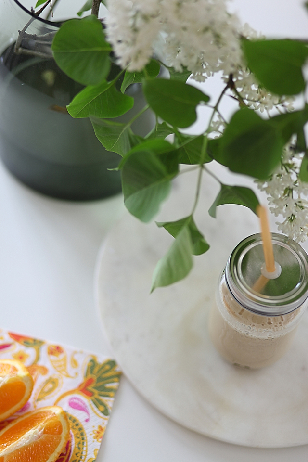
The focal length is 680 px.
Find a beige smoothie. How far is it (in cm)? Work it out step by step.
Location: (250, 332)
Edges: (210, 317), (289, 345)
Apparent span = √((289 - 210)² + (345 - 317)²) = 84 px
Real span ≈ 8.1 cm
Distance = focal length × real span / apparent span = 680 × 8.1 / 84 = 65.6 cm
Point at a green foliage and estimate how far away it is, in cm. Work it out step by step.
Location: (147, 178)
Edges: (140, 219), (153, 141)
Apparent span = √((153 - 140)² + (219 - 141)²) = 79 px
Real span ≈ 5.2 cm
Distance = focal length × real span / apparent span = 680 × 5.2 / 79 = 44.8 cm
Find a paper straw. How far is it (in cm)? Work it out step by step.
Location: (266, 249)
Edges: (259, 291), (264, 207)
Apparent span = √((264 - 259)² + (291 - 207)²) = 84 px
Real span ≈ 6.5 cm
Distance = focal length × real span / apparent span = 680 × 6.5 / 84 = 52.6 cm
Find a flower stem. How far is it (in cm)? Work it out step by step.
Location: (205, 147)
Edges: (191, 213), (229, 79)
Apparent span = √((229 - 191)² + (213 - 79)²) = 139 px
Real span ≈ 9.2 cm
Distance = focal length × real span / apparent span = 680 × 9.2 / 139 = 45.0 cm
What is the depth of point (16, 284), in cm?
80.2
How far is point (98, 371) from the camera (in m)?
0.738
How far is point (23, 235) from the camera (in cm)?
84.2
